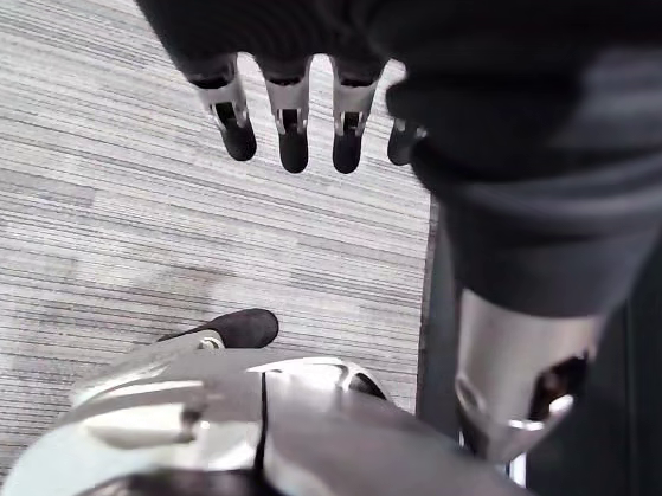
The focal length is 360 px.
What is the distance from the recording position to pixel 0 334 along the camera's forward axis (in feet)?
1.47

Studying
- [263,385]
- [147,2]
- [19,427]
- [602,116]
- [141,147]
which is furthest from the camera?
[141,147]

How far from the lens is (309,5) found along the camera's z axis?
0.224ft

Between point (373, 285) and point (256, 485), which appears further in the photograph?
point (373, 285)

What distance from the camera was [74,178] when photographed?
1.667ft

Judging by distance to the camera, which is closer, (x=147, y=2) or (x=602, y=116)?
(x=602, y=116)

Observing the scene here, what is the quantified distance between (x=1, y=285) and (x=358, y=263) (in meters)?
0.49

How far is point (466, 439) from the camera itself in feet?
0.33

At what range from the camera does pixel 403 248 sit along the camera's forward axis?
2.144 feet

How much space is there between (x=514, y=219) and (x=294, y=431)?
8.1 centimetres

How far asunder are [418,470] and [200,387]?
72 mm

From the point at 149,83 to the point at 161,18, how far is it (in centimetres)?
58.6

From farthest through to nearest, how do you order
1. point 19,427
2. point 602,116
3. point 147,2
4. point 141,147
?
point 141,147
point 19,427
point 147,2
point 602,116

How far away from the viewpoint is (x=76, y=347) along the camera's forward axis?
47.1cm

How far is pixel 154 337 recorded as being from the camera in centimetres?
49.9

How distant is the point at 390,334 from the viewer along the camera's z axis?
607mm

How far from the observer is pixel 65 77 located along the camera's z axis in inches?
20.89

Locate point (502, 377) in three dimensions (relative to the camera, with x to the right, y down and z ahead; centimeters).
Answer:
(3.9, 2.9, 8.1)

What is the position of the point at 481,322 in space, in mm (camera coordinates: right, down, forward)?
(32, 16, 77)

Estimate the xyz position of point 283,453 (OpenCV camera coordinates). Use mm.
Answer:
(-12, 54, 95)

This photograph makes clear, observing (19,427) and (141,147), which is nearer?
(19,427)

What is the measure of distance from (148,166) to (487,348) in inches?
22.65

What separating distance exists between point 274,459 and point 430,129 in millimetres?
87
